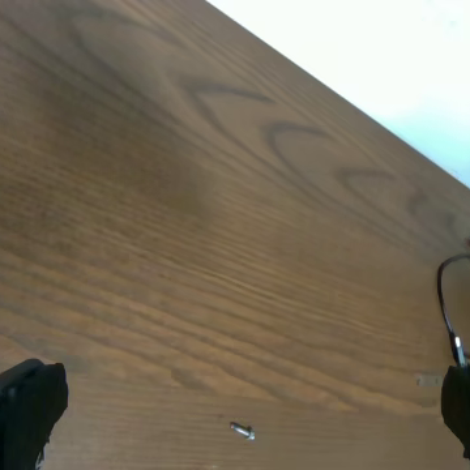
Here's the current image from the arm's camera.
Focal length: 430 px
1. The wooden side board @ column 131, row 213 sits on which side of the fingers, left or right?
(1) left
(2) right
1
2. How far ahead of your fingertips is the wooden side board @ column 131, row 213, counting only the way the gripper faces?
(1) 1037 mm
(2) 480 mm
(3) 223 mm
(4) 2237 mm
3
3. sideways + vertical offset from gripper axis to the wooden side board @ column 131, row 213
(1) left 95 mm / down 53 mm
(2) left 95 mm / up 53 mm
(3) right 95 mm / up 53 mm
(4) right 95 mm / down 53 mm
1
